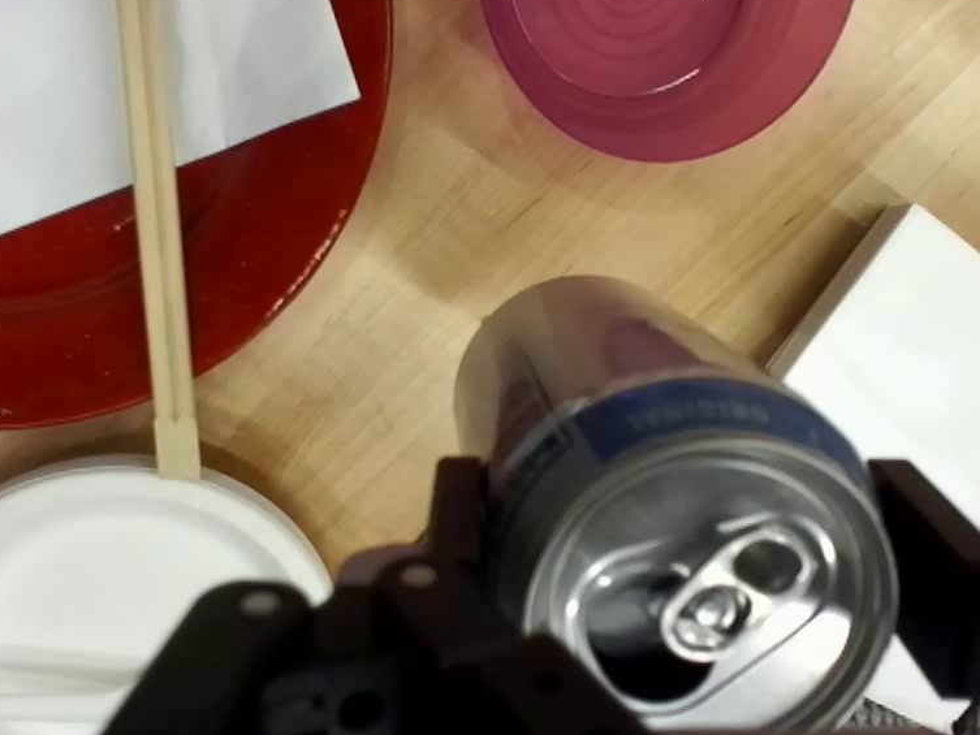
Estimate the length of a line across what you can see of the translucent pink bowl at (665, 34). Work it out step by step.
True span ~ 10.4 cm
Opposite edges: (499, 50), (830, 50)
Span in pixels = 830 - 499 = 331 px
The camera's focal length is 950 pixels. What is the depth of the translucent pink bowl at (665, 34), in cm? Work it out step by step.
Depth = focal length * true span / span in pixels = 950 * 10.4 / 331 = 29.8 cm
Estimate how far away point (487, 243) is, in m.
0.34
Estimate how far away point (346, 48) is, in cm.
29.3
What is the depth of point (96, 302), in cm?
31.4
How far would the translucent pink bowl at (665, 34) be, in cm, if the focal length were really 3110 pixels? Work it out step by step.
Depth = focal length * true span / span in pixels = 3110 * 10.4 / 331 = 97.7 cm
